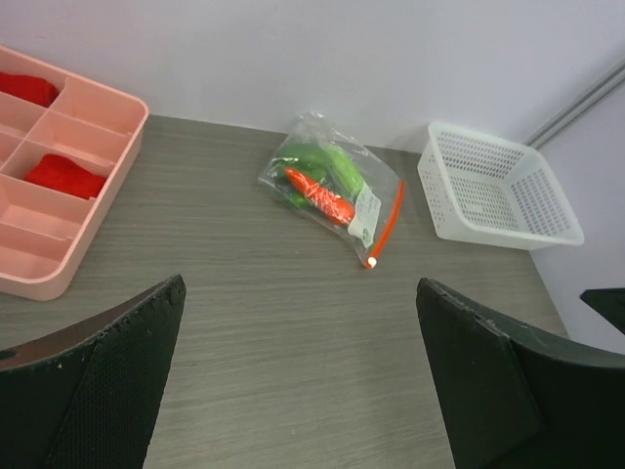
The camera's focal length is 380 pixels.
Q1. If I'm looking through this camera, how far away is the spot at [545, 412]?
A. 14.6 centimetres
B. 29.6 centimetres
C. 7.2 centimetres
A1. C

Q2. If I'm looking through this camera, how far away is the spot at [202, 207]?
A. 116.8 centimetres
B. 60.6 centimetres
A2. B

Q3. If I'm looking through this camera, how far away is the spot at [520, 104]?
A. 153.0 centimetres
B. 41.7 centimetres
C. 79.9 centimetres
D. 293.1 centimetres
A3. C

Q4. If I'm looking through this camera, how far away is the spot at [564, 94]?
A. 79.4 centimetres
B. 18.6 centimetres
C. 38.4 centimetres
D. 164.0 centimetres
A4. A

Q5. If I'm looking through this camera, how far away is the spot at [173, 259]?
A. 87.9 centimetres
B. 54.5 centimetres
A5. B

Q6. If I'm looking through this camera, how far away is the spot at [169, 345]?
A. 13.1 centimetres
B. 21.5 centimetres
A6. A

